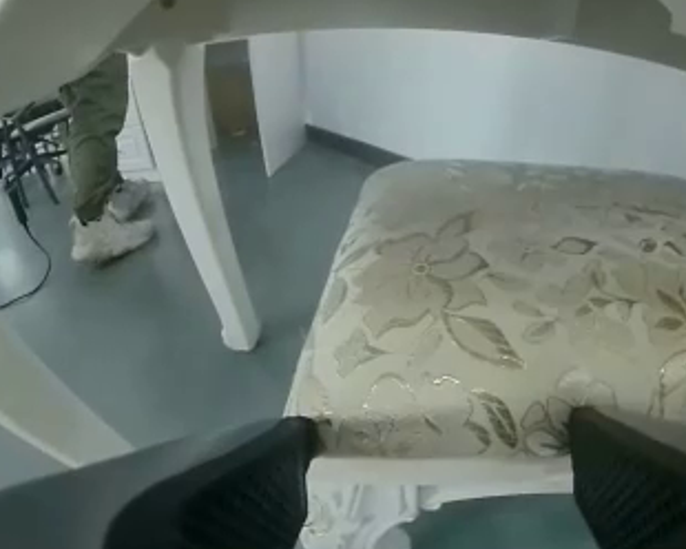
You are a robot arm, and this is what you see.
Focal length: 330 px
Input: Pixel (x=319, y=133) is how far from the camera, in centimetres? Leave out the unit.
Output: 150.7
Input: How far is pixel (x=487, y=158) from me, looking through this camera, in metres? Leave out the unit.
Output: 0.922
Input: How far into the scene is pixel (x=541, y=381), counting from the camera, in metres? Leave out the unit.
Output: 0.084
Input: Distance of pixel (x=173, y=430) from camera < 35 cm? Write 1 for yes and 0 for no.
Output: 0
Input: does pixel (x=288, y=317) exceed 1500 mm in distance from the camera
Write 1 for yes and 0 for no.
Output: 0
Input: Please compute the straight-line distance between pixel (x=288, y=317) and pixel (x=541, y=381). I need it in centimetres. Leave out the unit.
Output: 66.4
